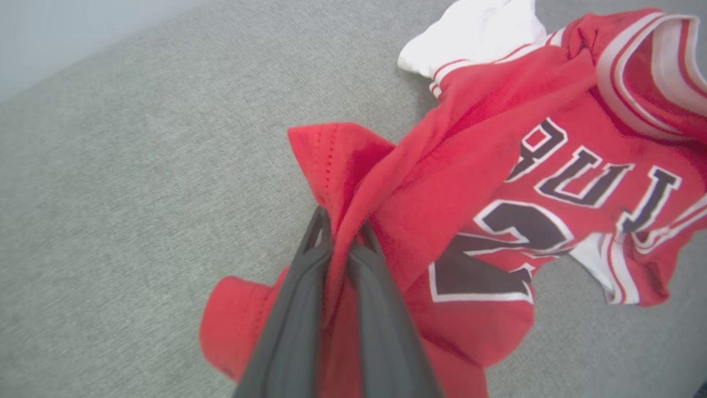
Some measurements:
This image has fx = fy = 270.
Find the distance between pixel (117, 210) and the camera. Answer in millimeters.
approx. 171 millimeters

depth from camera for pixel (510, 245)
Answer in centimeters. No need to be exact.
approx. 13 centimeters

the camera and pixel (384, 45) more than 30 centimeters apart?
no

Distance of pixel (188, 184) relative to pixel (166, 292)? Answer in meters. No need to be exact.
approx. 0.07 meters

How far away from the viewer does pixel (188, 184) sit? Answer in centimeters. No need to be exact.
approx. 18 centimeters

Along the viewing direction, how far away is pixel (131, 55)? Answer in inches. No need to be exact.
approx. 9 inches

